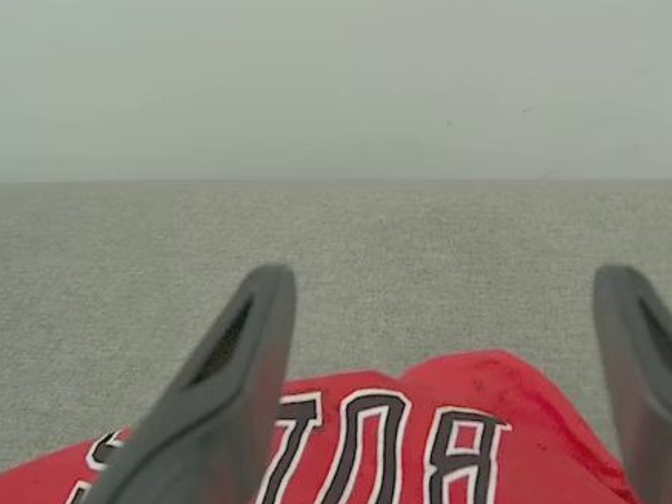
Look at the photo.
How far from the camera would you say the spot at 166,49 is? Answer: 0.70 m.
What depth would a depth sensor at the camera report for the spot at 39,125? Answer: 0.78 m.
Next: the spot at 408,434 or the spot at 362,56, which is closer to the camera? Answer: The spot at 408,434.
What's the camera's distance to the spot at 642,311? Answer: 0.09 m.
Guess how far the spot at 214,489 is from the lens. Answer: 0.08 m.
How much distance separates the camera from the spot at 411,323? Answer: 0.36 m.
